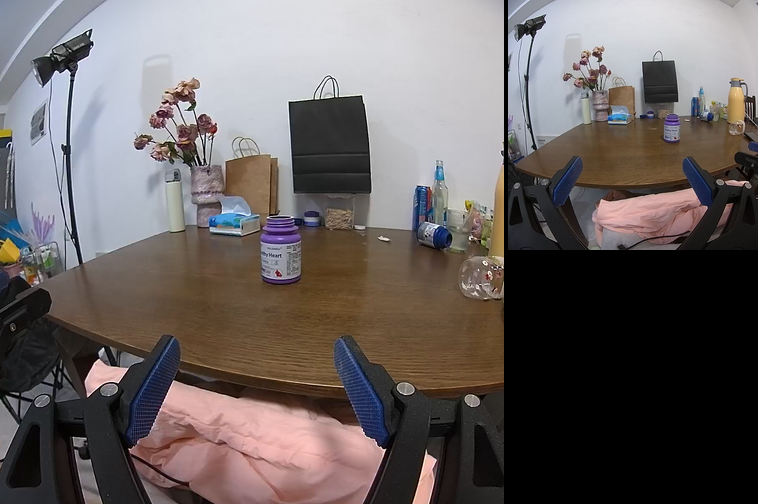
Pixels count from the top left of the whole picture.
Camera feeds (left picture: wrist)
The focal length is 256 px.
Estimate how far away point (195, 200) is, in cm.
90.5
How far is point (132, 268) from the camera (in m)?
0.503
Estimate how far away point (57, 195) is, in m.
1.341
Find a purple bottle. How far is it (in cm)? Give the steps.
Position in the image: (281, 250)
Edge pixels: (280, 216), (280, 284)
Size in the image = 284 - 216 = 68 px
Real size ≈ 10.2 cm
Depth = focal length · real size / size in the image = 256 · 10.2 / 68 = 38.4 cm
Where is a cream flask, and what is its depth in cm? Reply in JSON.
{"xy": [175, 206], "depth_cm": 86.7}
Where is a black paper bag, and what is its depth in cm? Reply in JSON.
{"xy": [330, 146], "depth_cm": 69.3}
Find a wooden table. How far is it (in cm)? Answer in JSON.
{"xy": [220, 311], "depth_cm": 31.4}
